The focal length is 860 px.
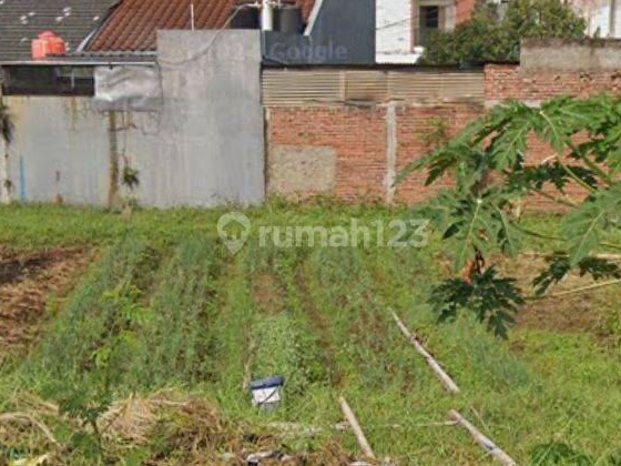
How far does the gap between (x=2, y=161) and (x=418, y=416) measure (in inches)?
431

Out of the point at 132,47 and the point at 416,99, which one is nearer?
the point at 416,99

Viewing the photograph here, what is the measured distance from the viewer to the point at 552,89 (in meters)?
13.3

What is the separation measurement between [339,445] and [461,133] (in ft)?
6.73

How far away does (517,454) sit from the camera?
17.1ft

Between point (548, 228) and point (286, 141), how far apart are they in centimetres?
434

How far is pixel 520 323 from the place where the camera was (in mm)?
8954

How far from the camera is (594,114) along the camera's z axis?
3.57 metres

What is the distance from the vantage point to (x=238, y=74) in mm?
13760

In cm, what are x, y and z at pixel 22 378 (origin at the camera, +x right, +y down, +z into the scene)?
(-208, 105, 623)

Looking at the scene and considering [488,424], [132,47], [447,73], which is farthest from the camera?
[132,47]

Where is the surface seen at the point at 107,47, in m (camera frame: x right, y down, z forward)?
(-4.19, -3.82, 17.70)

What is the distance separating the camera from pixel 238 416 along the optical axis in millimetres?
5370

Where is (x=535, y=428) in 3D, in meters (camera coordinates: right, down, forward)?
(1.48, 1.29, 5.62)

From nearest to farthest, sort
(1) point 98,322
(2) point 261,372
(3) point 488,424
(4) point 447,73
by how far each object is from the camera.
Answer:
(3) point 488,424 → (2) point 261,372 → (1) point 98,322 → (4) point 447,73

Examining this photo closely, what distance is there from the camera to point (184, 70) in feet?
45.5

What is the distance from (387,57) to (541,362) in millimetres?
22926

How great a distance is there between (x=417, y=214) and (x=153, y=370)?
4.43 m

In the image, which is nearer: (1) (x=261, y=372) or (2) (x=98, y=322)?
(1) (x=261, y=372)

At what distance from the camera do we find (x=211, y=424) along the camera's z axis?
16.0 feet

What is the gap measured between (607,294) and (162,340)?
4.90 metres

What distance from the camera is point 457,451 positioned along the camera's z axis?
5.21 metres

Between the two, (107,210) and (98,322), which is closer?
(98,322)
